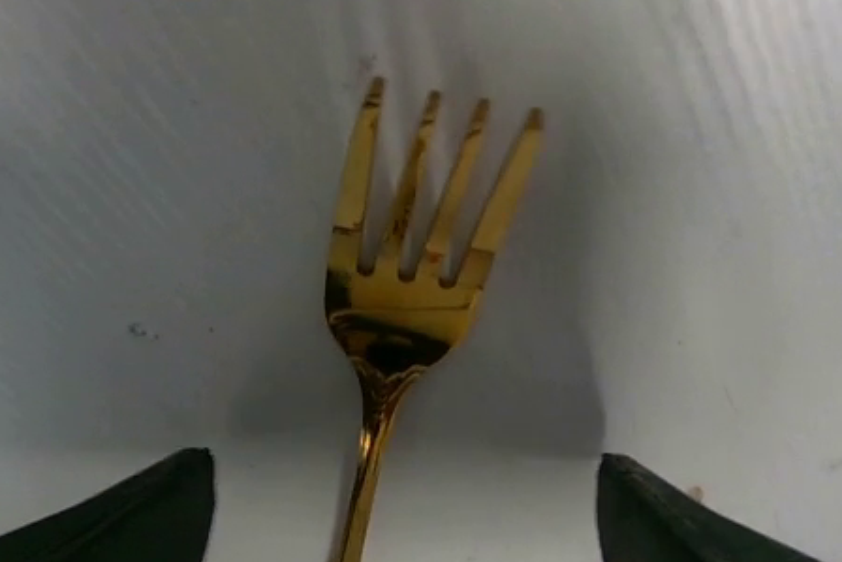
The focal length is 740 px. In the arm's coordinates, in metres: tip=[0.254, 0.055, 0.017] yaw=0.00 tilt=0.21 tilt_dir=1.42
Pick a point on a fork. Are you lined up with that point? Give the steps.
Fork: at (397, 316)
Where the gripper would land: (401, 442)
Error right in the picture ≈ 0.000 m
Error up in the picture ≈ 0.034 m
Picture right, in the arm's axes = (cos(yaw), sin(yaw)) = (cos(0.00), sin(0.00)) = (1.000, 0.000)
Picture up, in the arm's axes = (-sin(yaw), cos(yaw)) = (0.000, 1.000)
Move = error right × picture right + error up × picture up = 0.000 × (1.000, 0.000) + 0.034 × (0.000, 1.000) = (0.000, 0.034) m
Goal = tip + move = (0.254, 0.055) + (0.000, 0.034) = (0.254, 0.089) m
Length of the move = √(0.000² + 0.034²) = 0.034 m
Lined up (within 0.02 m)? 0.034 ≥ 0.02, so no
